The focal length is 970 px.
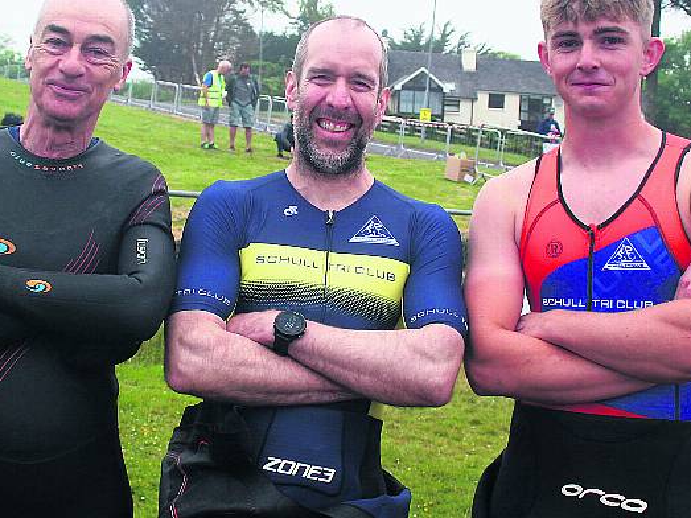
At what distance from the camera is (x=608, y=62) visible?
3296 millimetres

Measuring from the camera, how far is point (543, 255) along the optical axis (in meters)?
3.40

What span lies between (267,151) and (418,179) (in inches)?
141

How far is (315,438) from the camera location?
319 centimetres

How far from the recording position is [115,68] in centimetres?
348

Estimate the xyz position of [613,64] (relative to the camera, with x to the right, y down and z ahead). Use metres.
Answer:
(0.90, -0.66, 3.30)

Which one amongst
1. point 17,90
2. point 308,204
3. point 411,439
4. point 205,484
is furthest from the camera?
point 17,90

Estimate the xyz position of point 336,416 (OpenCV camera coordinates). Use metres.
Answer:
(-0.03, 0.53, 3.23)

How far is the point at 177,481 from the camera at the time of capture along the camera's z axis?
304 centimetres

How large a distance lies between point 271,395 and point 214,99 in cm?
1875

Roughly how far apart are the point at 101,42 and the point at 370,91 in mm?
976

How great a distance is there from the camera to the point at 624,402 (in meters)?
3.28

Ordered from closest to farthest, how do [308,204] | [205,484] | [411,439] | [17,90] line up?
[205,484] → [308,204] → [411,439] → [17,90]

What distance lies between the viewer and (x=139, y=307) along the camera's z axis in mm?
3122

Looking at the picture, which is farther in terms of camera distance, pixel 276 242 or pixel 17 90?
pixel 17 90

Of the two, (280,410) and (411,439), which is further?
(411,439)

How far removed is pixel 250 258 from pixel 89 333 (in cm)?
63

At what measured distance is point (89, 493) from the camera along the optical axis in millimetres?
3353

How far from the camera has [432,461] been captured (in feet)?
24.9

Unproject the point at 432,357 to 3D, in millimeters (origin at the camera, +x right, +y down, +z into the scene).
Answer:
(286, 323, 3194)

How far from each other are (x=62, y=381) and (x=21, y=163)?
30.9 inches

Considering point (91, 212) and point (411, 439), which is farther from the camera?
point (411, 439)

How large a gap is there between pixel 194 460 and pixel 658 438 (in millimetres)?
1518
